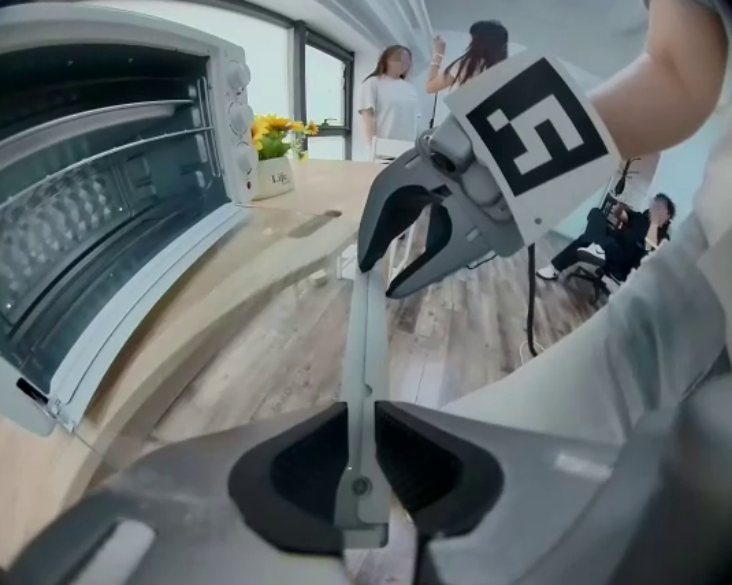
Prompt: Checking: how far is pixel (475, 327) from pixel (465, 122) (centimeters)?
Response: 123.6 cm

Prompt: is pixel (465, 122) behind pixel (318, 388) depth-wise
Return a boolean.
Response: false

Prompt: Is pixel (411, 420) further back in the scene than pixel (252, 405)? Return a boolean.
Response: false

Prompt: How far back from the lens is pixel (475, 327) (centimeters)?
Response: 113.2 cm

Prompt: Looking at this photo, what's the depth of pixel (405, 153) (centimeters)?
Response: 13.5 cm

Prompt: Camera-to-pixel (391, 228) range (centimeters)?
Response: 18.0 cm

